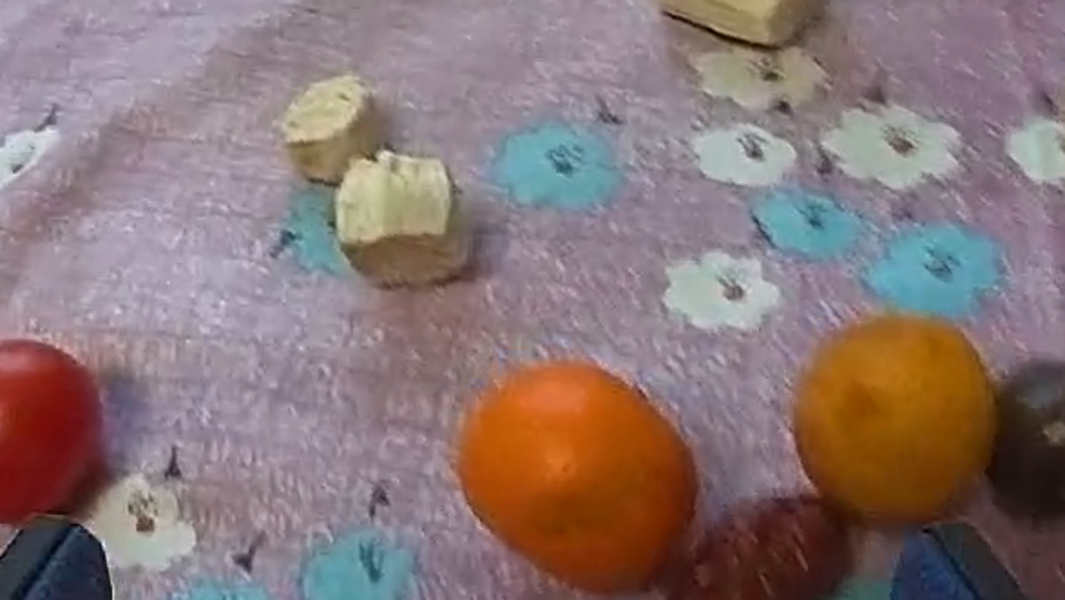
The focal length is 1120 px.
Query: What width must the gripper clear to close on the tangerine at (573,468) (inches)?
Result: 1.4 in
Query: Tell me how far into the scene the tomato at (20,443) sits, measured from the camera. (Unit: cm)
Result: 17.5 cm
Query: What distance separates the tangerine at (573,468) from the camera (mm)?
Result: 149 mm
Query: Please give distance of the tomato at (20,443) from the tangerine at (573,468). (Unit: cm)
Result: 9.5 cm
